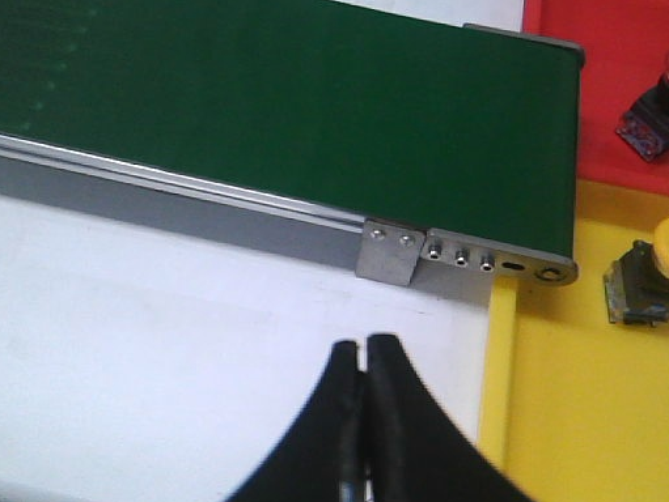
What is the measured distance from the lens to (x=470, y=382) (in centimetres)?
37.0

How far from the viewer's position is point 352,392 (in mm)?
93

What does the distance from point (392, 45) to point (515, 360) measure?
20.2 cm

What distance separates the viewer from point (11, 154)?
355mm

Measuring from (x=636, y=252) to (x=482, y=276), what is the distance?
0.089m

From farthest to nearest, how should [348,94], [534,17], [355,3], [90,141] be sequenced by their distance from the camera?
[355,3] > [534,17] > [348,94] > [90,141]

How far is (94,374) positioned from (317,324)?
0.123 m

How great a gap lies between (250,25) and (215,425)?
23.3 centimetres

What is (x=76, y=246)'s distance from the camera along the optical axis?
0.397 metres

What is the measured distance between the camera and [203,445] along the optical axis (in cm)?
34.9

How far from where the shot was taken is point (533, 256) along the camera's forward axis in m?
0.328

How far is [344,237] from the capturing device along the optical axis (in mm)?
408

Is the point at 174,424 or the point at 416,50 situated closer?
the point at 174,424

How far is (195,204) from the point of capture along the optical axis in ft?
1.356

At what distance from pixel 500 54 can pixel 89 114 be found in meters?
0.242

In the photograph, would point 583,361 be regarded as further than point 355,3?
No

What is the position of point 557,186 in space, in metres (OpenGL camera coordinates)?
(0.122, 0.035, -0.348)

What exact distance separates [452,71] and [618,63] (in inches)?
7.20

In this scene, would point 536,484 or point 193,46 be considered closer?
point 536,484

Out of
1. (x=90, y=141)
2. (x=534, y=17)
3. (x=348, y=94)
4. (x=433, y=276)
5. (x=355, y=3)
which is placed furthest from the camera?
(x=355, y=3)

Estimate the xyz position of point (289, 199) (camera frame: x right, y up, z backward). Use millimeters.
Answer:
(-23, 27, -338)

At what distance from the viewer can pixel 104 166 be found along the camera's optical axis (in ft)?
1.130

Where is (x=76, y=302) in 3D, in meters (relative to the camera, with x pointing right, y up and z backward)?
(-0.147, -0.029, -0.380)
